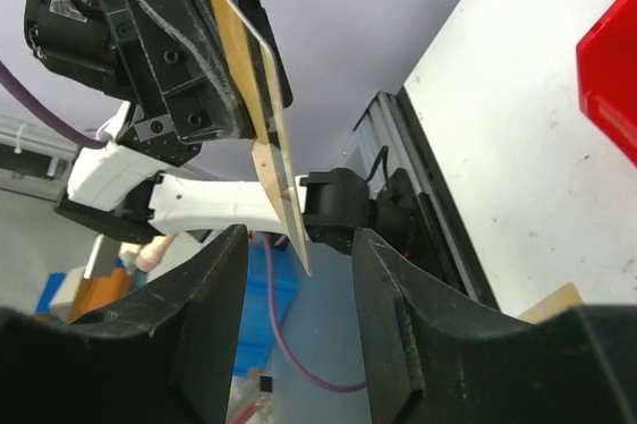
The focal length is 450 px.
[request] Which way should I jog the tool to line it up with the gold credit card @ (258, 59), left or right? Tell me briefly.
[reply] The answer is left.
[request] How much does the wrist need to advance for the fingertips to be even with the gold credit card @ (258, 59)? [millimetres] Tell me briefly.
[reply] Roughly 34 millimetres.
